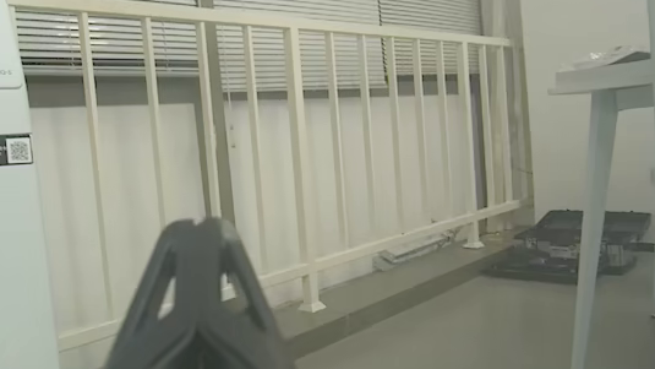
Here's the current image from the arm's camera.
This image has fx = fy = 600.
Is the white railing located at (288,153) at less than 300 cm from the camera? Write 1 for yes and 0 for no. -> 1
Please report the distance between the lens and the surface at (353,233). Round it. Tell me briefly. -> Depth: 209 cm.
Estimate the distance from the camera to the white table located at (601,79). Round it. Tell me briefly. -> Depth: 138 cm.
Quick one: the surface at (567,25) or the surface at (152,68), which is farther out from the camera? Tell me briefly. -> The surface at (567,25).
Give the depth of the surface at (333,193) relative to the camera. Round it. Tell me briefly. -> It's 201 cm away.
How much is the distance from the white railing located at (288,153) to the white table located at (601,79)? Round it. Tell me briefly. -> Somewhere around 84 cm.
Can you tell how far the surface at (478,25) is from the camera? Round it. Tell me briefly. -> Close to 273 cm.
